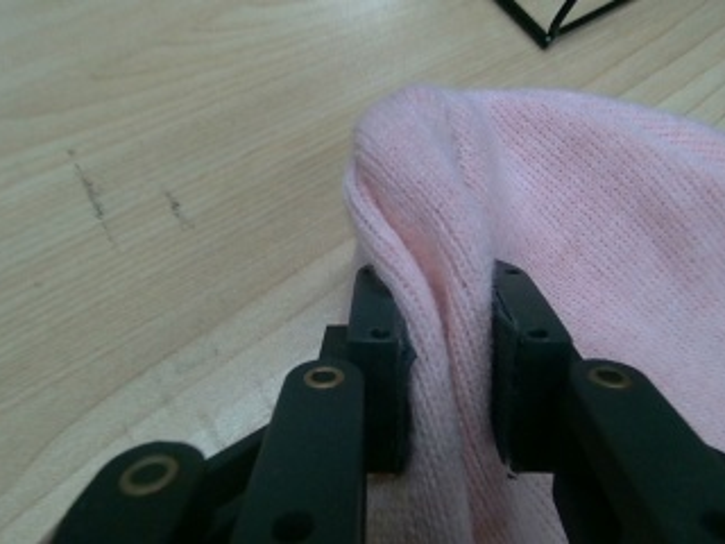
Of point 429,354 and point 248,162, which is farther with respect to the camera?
point 248,162

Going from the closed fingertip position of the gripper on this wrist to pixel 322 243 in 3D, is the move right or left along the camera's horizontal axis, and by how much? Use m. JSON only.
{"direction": "left", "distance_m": 0.028}

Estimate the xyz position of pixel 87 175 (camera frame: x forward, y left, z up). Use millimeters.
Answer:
(164, 89, 31)

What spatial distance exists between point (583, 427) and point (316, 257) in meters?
0.10

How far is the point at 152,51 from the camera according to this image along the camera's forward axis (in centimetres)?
18.3

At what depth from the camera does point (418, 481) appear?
8.6 cm

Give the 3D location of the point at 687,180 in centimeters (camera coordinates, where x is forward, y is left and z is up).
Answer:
(12.7, -8.8, 2.5)

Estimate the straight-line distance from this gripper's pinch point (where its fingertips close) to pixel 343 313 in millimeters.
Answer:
39

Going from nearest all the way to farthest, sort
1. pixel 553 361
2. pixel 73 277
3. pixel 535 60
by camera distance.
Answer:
1. pixel 553 361
2. pixel 73 277
3. pixel 535 60

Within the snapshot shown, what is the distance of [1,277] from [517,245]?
0.495 ft

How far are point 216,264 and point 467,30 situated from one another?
0.13m

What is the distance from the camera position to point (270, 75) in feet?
0.58

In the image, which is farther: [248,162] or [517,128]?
[248,162]

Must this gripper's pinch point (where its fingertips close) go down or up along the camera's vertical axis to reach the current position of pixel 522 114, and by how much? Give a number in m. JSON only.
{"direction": "up", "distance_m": 0.051}

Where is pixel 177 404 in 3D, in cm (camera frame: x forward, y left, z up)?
(13.7, 5.0, -3.6)

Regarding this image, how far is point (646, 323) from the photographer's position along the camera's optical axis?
13.0 cm

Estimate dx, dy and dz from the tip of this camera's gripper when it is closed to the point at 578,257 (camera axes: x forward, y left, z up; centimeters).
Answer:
(2.2, -4.5, 1.2)

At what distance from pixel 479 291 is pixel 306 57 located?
129mm

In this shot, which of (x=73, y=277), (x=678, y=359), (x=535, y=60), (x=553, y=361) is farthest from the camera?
(x=535, y=60)

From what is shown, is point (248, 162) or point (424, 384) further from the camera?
point (248, 162)

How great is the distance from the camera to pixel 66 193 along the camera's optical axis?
161mm

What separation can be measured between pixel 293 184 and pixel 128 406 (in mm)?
81

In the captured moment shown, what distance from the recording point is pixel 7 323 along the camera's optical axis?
0.15m

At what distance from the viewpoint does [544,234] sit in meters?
0.14

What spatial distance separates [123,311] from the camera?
5.77 inches

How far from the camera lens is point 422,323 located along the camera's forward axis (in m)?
0.09

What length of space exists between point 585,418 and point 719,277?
3.93 inches
